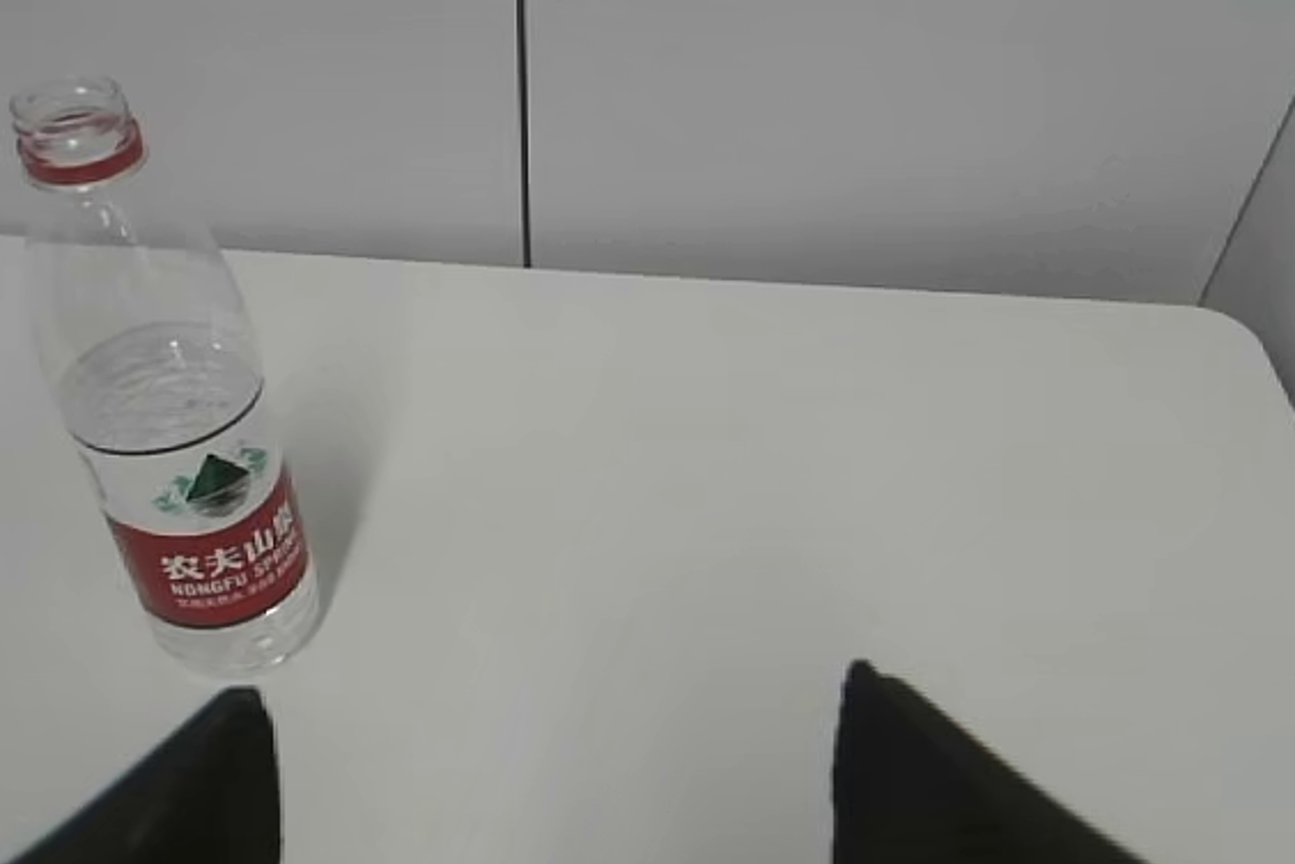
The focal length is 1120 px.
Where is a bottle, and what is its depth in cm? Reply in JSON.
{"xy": [173, 414], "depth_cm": 34.9}
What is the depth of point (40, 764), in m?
0.42
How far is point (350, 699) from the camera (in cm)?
43.8
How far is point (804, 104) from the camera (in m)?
0.57
